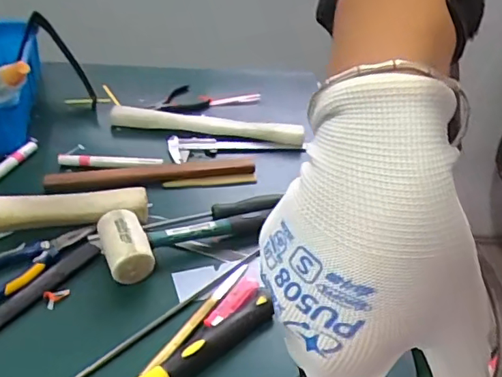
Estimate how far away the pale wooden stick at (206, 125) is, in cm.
80.2
